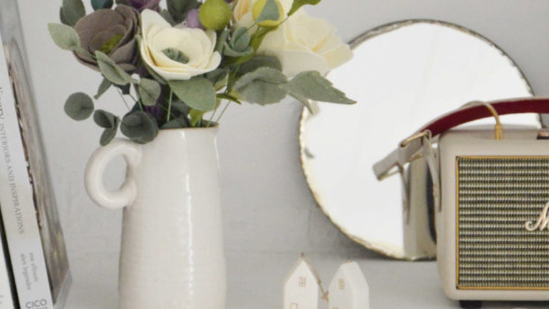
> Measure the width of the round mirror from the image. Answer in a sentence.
The round mirror is approximately 20 centimeters in width.
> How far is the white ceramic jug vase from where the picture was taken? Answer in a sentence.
The white ceramic jug vase sits 123 centimeters from the camera.
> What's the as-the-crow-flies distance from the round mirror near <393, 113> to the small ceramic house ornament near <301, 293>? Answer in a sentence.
The Euclidean distance from the round mirror near <393, 113> to the small ceramic house ornament near <301, 293> measures 29 centimeters.
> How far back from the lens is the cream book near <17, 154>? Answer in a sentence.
From the viewpoint of this photo, the cream book near <17, 154> is 121 centimeters away.
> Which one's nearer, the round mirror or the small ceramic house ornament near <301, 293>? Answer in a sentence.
Of the two, the round mirror and the small ceramic house ornament near <301, 293>, the one nearest the camera is the small ceramic house ornament.
